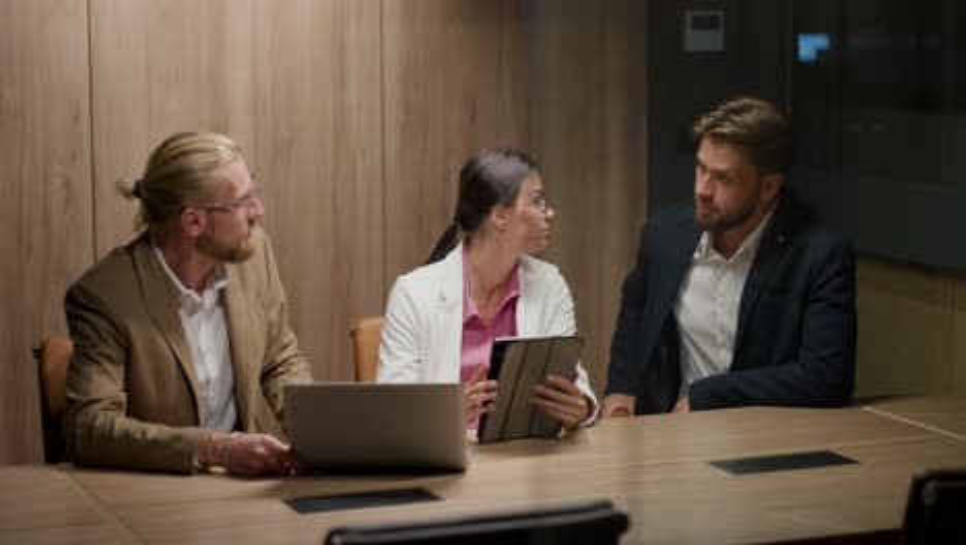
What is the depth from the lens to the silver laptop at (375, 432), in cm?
384.0
